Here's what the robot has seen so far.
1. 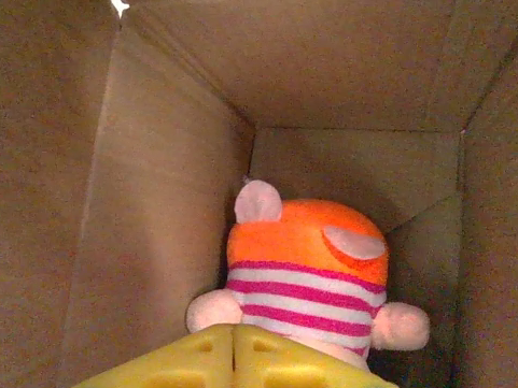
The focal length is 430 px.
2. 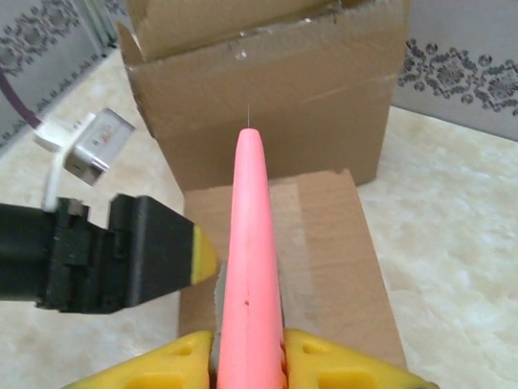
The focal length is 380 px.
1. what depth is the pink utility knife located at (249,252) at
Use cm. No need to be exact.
9
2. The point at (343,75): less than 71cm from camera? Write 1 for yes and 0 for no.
1
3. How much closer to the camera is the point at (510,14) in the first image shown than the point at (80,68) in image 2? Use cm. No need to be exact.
63
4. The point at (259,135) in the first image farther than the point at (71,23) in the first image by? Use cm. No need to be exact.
13
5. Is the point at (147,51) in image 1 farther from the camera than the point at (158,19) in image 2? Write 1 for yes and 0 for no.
0
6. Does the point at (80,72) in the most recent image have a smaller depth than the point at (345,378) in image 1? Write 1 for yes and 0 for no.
0
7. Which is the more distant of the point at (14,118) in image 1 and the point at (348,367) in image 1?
point at (14,118) in image 1
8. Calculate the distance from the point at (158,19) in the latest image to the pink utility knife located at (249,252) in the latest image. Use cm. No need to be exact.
38
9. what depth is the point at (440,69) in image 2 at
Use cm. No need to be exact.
48
